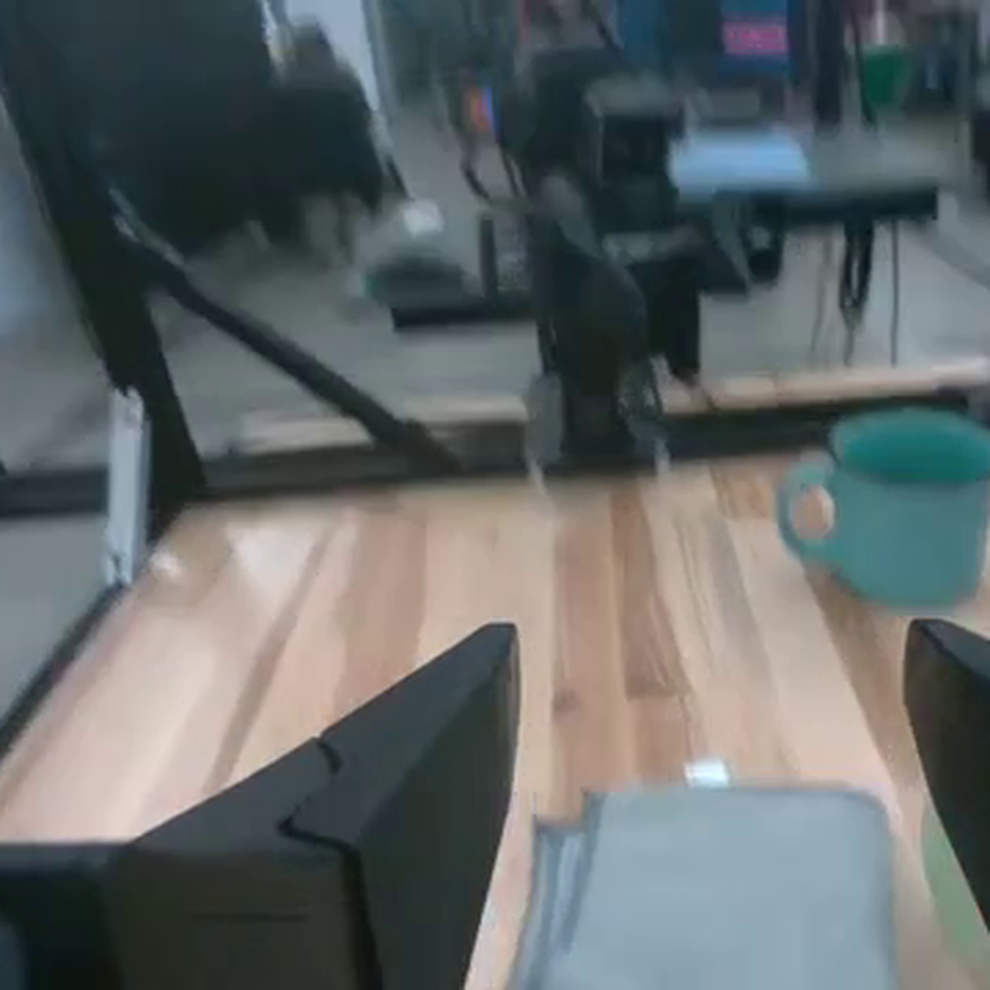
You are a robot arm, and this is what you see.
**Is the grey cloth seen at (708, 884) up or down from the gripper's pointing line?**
down

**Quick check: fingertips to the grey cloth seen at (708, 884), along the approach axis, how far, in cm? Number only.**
21.6

